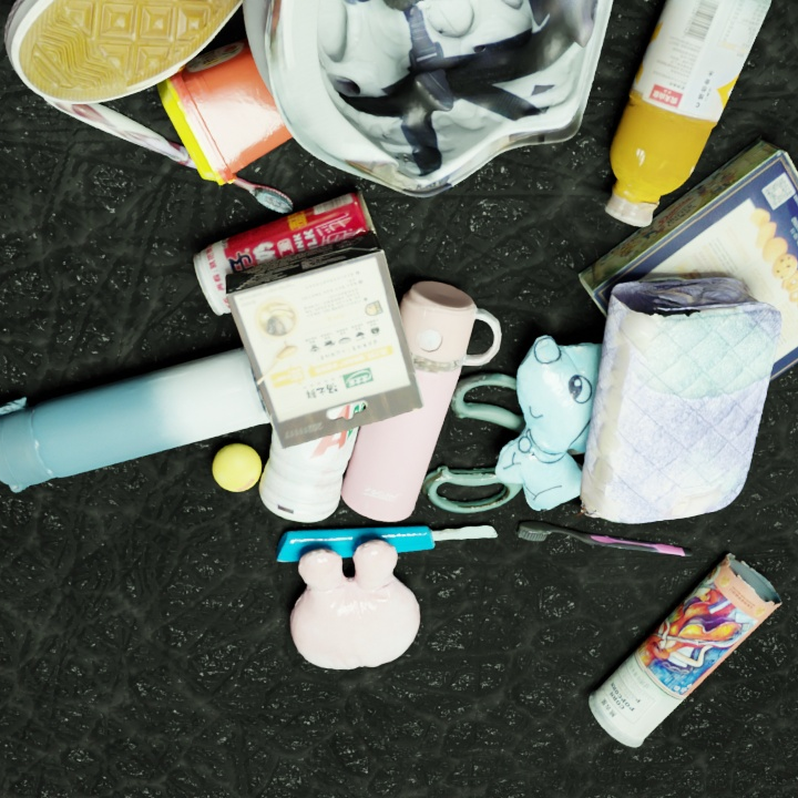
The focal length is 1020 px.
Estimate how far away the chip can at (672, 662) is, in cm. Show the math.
Edges: (758, 573), (606, 732)
Actual size parallel to the image plane ≈ 22.3 cm
Size in the image = √((758 − 606)² + (732 − 573)²) = 220 px
Distance = focal length × actual size / size in the image = 1020 × 22.3 / 220 = 103.4 cm
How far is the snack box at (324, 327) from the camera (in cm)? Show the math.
Edges: (299, 253), (349, 429)
Actual size parallel to the image plane ≈ 13.2 cm
Size in the image = √((349 − 299)² + (429 − 253)²) = 183 px
Distance = focal length × actual size / size in the image = 1020 × 13.2 / 183 = 73.6 cm
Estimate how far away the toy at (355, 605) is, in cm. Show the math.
Edges: (368, 540), (368, 668)
Actual size parallel to the image plane ≈ 11.7 cm
Size in the image = 668 − 540 = 128 px
Distance = focal length × actual size / size in the image = 1020 × 11.7 / 128 = 93.2 cm
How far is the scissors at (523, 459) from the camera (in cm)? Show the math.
Edges: (425, 478), (581, 478)
Actual size parallel to the image plane ≈ 13.8 cm
Size in the image = 581 − 425 = 156 px
Distance = focal length × actual size / size in the image = 1020 × 13.8 / 156 = 90.2 cm
